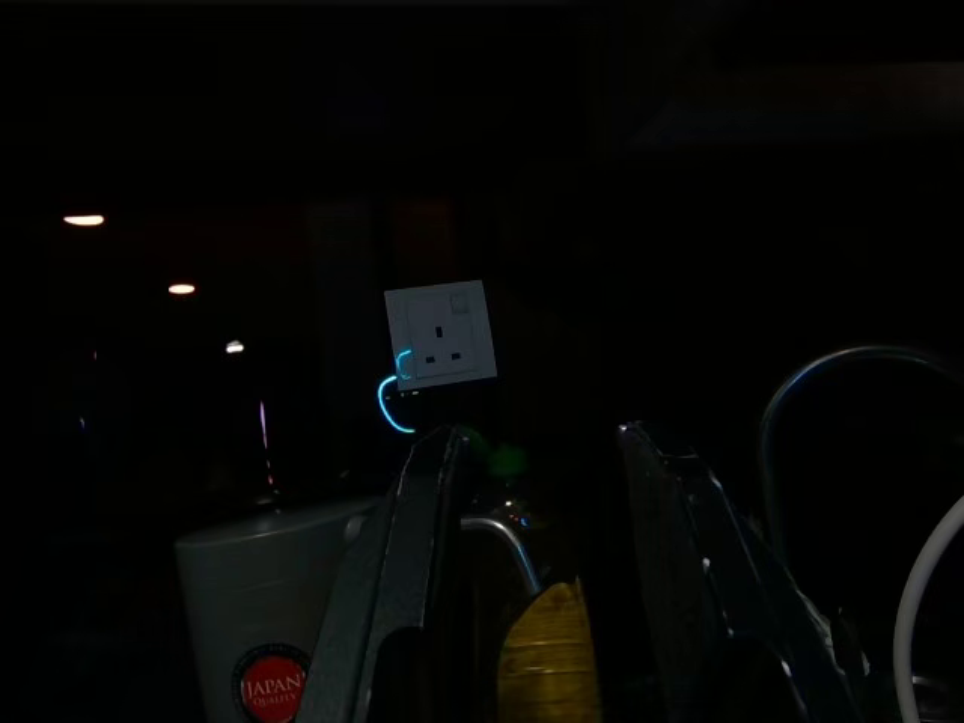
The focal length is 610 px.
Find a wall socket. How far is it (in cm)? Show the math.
Position in the image: (440, 330)
Endpoints: (392, 341), (489, 327)
Apparent span = sqrt((489 - 392)^2 + (341 - 327)^2) = 98 px
True span: about 8.3 cm
Distance = focal length * true span / apparent span = 610 * 8.3 / 98 = 51.7 cm
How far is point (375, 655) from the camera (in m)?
0.06
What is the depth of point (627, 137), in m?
0.54
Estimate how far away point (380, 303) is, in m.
0.51
